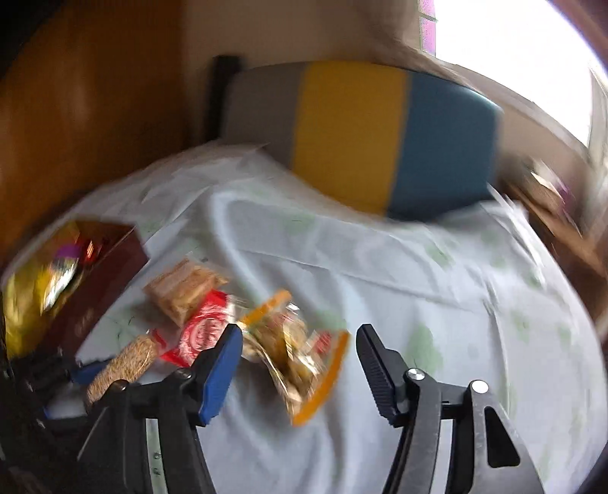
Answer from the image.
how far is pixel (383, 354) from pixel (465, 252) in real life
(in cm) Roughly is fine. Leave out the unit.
53
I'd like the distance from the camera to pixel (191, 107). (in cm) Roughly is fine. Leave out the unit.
112
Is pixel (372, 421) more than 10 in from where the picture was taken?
No.
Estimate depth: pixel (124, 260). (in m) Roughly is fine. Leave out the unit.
0.22
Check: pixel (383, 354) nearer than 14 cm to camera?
Yes.
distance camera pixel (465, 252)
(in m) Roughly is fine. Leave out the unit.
0.46
